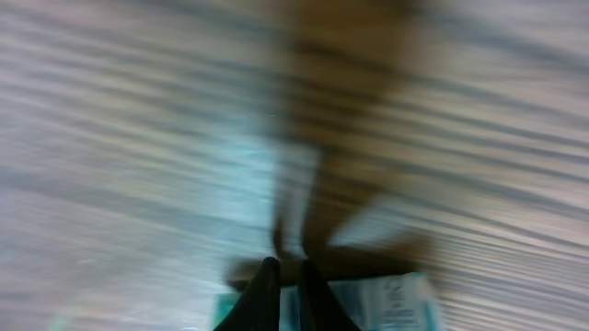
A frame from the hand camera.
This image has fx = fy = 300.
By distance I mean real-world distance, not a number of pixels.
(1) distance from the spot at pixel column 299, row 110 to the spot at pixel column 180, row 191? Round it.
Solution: Around 5 centimeters.
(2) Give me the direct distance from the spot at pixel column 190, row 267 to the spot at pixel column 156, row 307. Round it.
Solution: I'd say 5 centimeters.
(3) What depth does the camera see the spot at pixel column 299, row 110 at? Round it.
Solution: About 7 centimeters from the camera.
